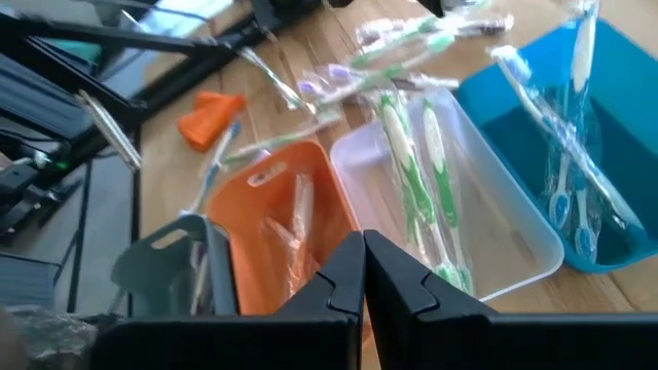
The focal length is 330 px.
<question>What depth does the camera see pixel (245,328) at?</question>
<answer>Approx. 0.034 m</answer>
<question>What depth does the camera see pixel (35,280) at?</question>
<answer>Approx. 1.814 m</answer>
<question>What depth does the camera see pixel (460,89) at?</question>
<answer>Approx. 0.299 m</answer>
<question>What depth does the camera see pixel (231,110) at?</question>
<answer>Approx. 0.515 m</answer>
